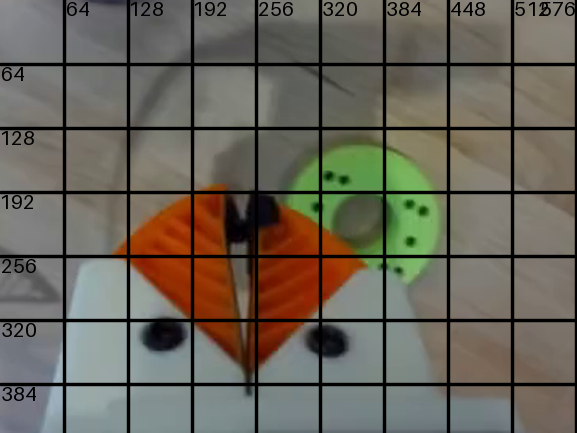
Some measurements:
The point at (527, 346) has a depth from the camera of 38.9 cm.
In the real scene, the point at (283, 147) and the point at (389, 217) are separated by 7.5 cm, point to point.
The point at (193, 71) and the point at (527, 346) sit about 26.8 cm from each other.
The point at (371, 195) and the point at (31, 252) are 21.0 cm apart.
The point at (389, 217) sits 35.4 cm from the camera.
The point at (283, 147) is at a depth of 34.8 cm.
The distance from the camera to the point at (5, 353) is 36.4 cm.
